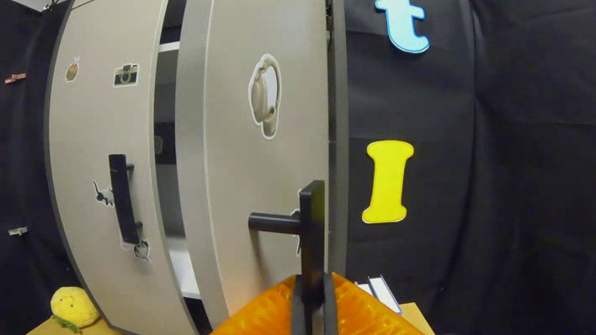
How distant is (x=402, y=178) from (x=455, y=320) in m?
0.270

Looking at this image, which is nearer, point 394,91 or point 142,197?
point 142,197

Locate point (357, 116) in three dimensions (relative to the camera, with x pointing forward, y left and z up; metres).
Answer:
(0.289, -0.066, 0.064)

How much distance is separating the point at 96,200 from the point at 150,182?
4.7 centimetres

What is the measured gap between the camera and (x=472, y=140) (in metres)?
0.301

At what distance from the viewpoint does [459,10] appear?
279 millimetres

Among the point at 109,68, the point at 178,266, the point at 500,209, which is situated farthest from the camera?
the point at 500,209

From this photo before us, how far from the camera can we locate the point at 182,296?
0.137 meters

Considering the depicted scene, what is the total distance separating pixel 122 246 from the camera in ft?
0.428

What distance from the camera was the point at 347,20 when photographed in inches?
10.74

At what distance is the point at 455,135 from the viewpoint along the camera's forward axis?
299 millimetres

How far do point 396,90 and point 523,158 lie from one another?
173 mm

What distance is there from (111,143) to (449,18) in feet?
1.350

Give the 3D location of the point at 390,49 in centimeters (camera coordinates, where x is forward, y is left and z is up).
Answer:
(28.0, -10.9, 15.9)

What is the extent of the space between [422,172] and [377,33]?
7.88 inches

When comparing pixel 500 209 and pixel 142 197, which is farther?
pixel 500 209

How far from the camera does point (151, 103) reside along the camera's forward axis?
0.119 metres

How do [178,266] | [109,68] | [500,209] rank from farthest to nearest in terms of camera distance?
[500,209]
[178,266]
[109,68]

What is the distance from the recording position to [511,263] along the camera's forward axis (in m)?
0.222

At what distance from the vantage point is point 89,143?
121mm

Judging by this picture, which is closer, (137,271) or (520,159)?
(137,271)

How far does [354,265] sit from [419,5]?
40.0 cm

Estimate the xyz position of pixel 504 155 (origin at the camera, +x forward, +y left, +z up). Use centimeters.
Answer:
(24.9, -24.0, 1.3)
